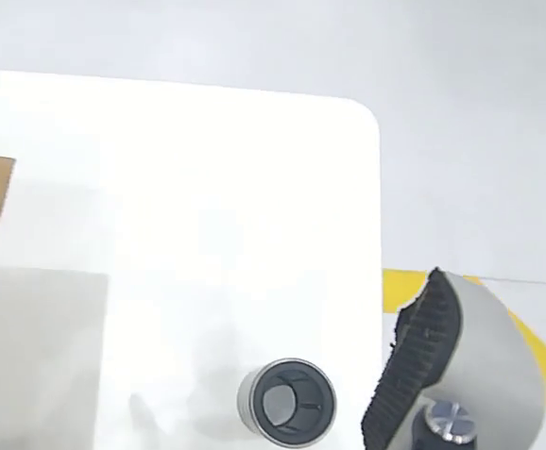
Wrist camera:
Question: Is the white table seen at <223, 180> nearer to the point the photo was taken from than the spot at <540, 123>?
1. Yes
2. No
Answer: 1.

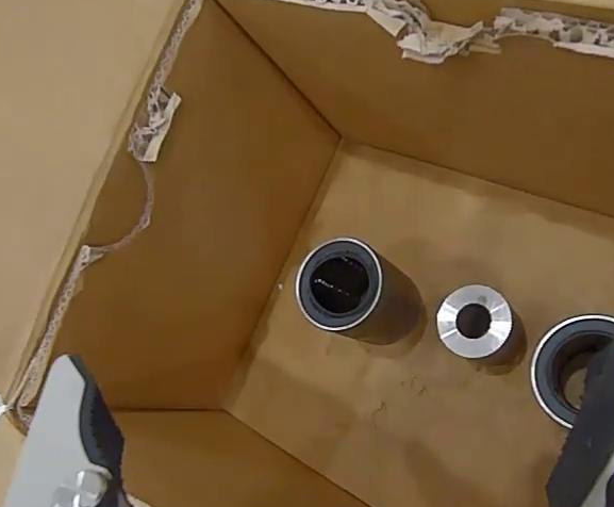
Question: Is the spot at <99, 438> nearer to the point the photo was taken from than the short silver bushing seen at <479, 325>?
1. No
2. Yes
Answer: 2.

